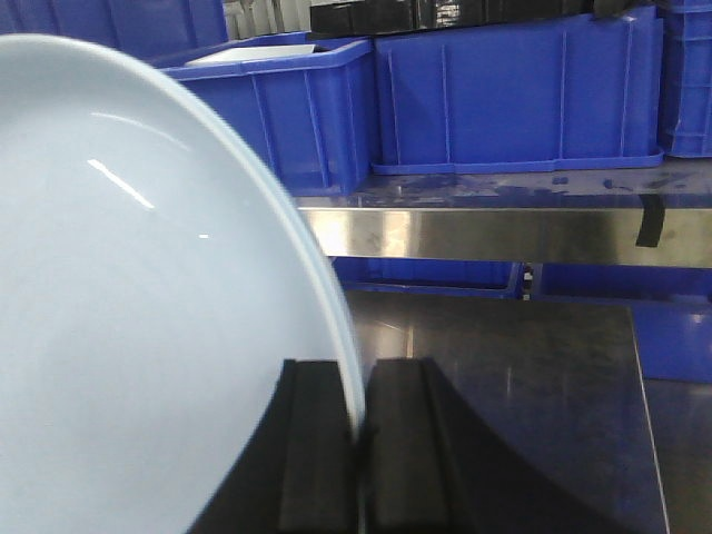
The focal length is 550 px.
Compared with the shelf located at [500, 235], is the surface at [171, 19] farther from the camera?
yep
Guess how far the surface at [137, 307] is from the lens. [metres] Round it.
0.16m
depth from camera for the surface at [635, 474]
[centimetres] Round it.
36cm
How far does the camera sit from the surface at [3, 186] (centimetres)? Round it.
16cm
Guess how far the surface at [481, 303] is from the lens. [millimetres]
601mm
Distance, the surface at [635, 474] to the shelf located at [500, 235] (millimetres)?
252mm
